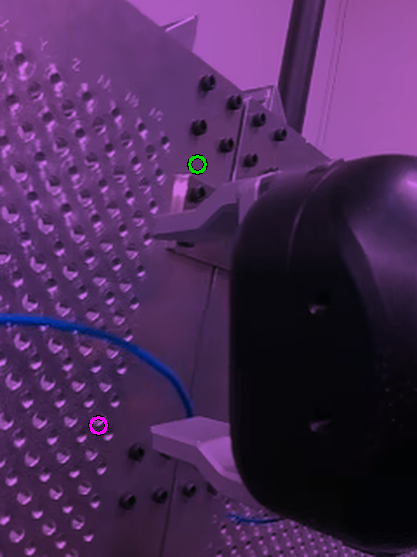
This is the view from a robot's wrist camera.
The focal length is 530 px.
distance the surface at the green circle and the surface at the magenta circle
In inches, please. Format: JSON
{"value_in": 6.9}
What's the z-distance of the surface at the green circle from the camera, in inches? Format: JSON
{"value_in": 13.8}
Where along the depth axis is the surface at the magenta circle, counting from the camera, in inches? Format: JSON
{"value_in": 12.0}
